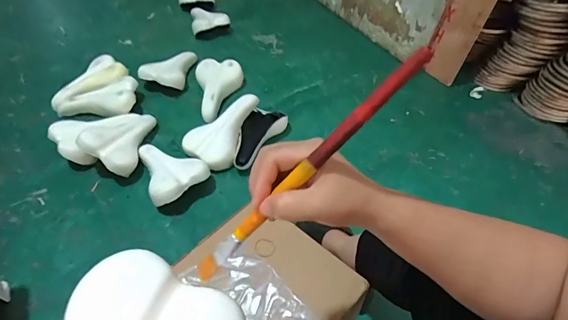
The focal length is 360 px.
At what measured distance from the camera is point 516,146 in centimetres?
110.6

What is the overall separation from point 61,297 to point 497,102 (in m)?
1.461

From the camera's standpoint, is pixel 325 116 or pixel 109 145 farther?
pixel 325 116

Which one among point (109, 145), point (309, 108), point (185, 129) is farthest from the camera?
point (309, 108)

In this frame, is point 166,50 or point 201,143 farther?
point 166,50

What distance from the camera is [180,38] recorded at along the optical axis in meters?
1.506

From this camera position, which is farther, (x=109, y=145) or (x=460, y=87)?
(x=460, y=87)

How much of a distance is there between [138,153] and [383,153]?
2.305ft

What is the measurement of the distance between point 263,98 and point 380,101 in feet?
3.302

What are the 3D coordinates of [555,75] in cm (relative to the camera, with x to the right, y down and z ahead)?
(86.1, -26.9, 115.6)

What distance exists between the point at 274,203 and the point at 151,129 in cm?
89.3

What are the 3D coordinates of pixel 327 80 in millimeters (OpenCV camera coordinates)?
(161, -293, 1350)

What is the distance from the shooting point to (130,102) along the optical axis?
3.683 feet

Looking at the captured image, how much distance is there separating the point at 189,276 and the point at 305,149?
0.343m

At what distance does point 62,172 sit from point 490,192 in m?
1.185

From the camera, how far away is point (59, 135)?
1.001 meters

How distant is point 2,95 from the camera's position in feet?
3.891

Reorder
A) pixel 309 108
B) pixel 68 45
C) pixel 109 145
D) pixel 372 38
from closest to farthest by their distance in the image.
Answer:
pixel 109 145
pixel 309 108
pixel 68 45
pixel 372 38

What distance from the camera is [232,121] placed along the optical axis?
3.464 ft

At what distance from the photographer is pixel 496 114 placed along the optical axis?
1.287m

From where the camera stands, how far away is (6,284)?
2.560 feet

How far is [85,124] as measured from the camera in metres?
1.006

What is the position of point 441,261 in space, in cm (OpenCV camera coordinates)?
(13.8, 8.9, 31.9)
